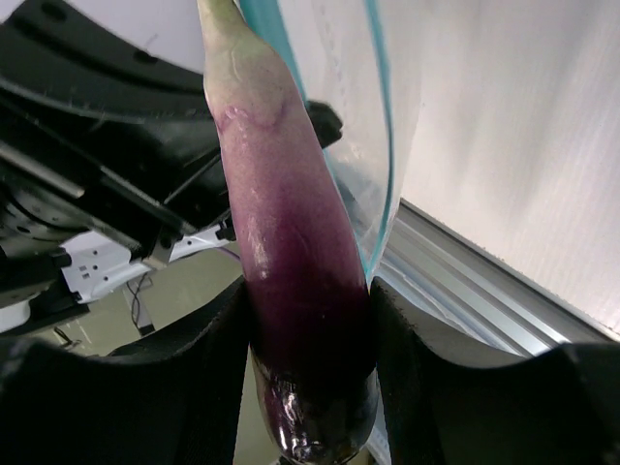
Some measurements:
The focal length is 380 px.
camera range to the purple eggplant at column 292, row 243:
121mm
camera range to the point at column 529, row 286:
304mm
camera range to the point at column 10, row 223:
186mm
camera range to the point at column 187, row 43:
656mm
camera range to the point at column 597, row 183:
232mm
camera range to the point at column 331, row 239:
123mm
